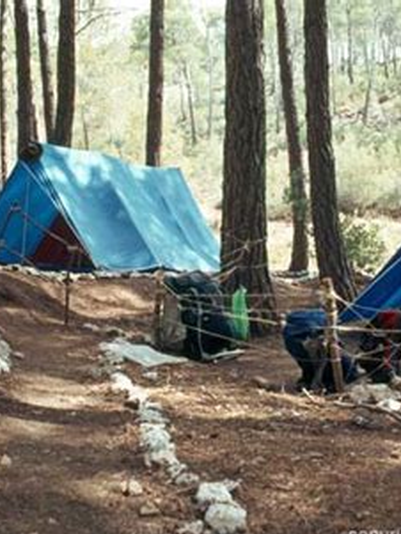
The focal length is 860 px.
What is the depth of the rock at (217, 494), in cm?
332.8
